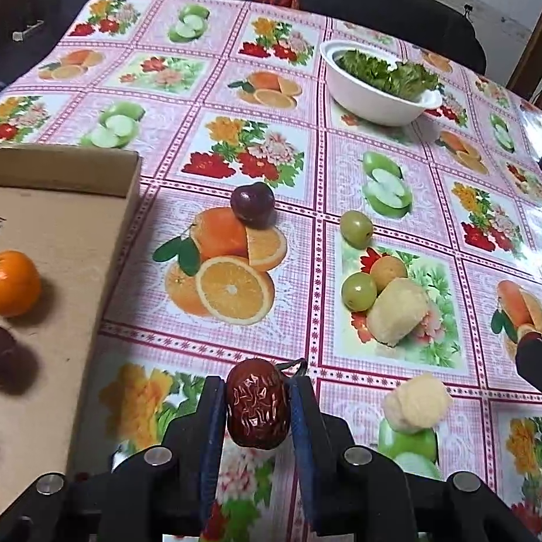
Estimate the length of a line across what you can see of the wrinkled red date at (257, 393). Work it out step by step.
Physical size ≈ 3.1 cm
Edge pixels: (257, 358), (258, 447)
Size in pixels = √((258 − 257)² + (447 − 358)²) = 89 px
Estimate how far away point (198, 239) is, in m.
0.23
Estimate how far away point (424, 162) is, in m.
0.33
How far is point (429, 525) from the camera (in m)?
0.06
